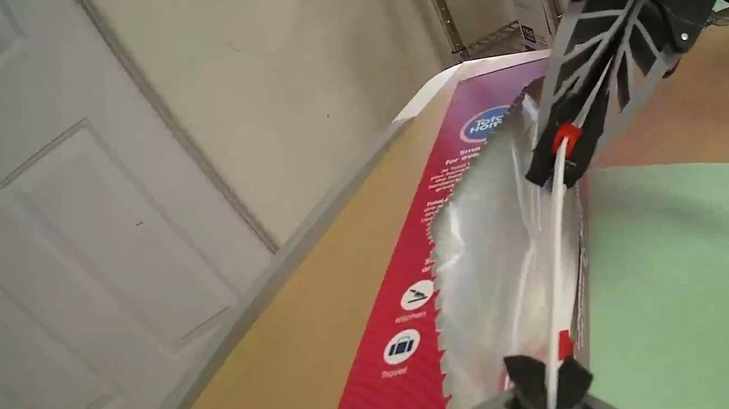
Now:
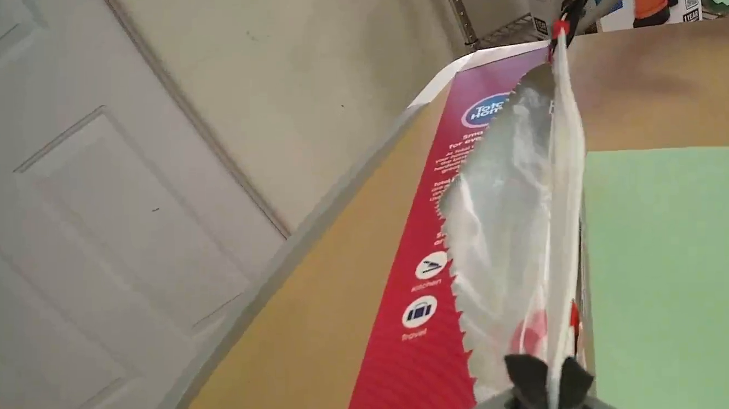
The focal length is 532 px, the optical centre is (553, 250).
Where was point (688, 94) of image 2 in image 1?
[680, 107]
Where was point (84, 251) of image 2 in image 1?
[67, 267]
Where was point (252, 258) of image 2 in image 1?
[239, 274]
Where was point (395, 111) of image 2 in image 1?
[383, 121]
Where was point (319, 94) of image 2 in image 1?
[304, 104]
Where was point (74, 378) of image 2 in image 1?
[60, 395]
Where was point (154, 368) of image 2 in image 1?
[140, 384]
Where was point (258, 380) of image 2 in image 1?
out of view
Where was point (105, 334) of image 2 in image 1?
[90, 350]
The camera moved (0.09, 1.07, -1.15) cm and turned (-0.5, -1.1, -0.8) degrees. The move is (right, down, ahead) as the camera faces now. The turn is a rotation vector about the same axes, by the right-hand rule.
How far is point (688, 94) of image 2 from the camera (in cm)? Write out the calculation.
In image 1: (680, 107)
Lens distortion: small
Corrected for the turn = (680, 107) rotated by (0.5, 1.1, 0.8) degrees = (693, 103)
Disparity in y = 103 − 94 = 9 px, too small to triangulate
Depth by eye ≈ 38.9 cm
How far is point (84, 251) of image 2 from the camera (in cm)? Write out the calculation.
In image 1: (67, 267)
Lens distortion: too large to triangulate
Depth by eye ≈ 94.0 cm
